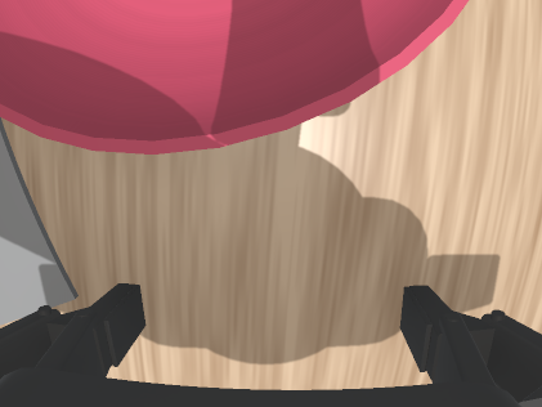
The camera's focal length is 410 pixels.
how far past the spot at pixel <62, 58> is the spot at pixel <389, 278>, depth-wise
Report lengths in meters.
0.039

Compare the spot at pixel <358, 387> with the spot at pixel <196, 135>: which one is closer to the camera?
spot at pixel <196, 135>

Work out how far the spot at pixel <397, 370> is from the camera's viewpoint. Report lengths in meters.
0.154

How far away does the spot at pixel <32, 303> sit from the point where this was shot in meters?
0.146

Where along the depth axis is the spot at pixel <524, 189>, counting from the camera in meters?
0.135

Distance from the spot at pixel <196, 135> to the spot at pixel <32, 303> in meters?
0.115

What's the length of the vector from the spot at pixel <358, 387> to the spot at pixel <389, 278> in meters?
0.050

